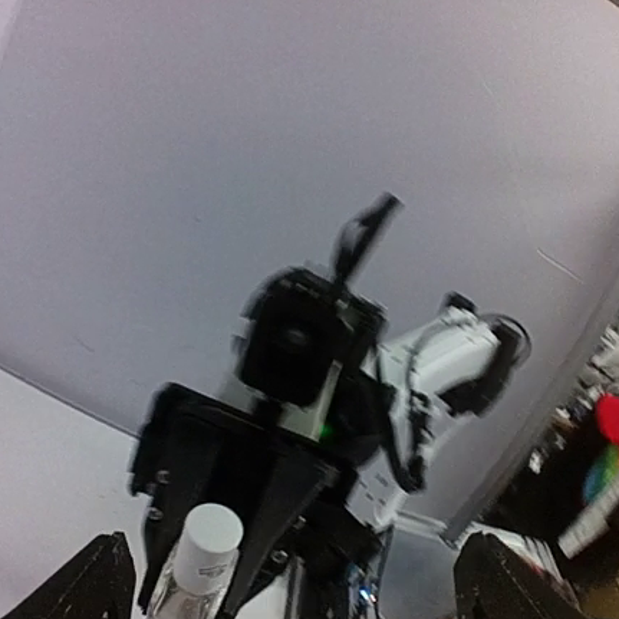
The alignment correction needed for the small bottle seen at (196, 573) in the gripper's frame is 3.0 centimetres left and 3.1 centimetres down.
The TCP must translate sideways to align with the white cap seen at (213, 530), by 2.4 centimetres left.
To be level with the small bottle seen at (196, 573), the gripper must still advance 1.6 centimetres.
